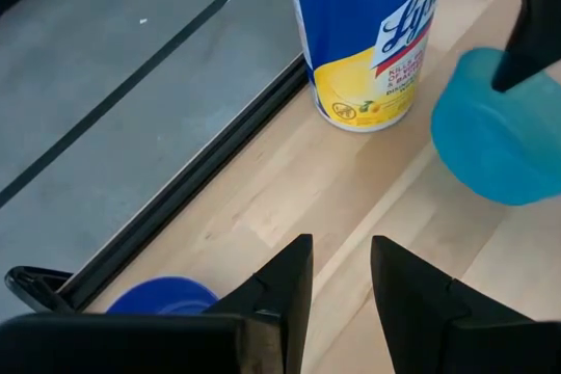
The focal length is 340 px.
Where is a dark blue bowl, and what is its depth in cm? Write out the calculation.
Position in the image: (161, 296)
Opposite edges: (121, 295), (216, 295)
Size in pixels = 216 − 121 = 95 px
Real size ≈ 7.0 cm
Distance = focal length × real size ÷ size in pixels = 340 × 7.0 ÷ 95 = 25.1 cm
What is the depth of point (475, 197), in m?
0.29
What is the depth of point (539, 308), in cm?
25.7
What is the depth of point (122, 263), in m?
0.30
